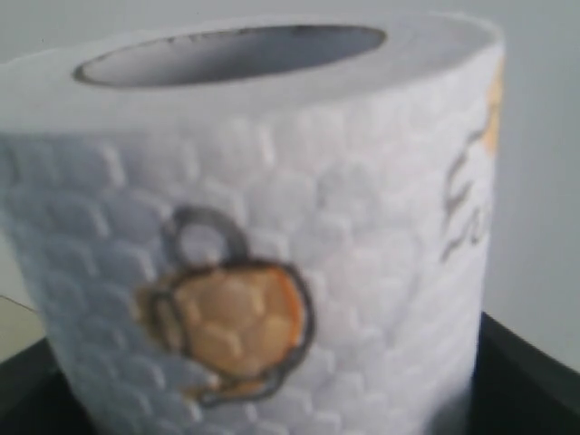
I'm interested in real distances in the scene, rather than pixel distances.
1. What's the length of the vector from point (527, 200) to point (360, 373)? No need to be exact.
39 centimeters.
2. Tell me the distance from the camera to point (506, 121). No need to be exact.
38 centimeters.
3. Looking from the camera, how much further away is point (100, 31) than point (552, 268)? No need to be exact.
11 centimeters.
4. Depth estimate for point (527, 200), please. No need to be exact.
40 centimeters.
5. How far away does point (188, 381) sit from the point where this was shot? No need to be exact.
6 centimeters.
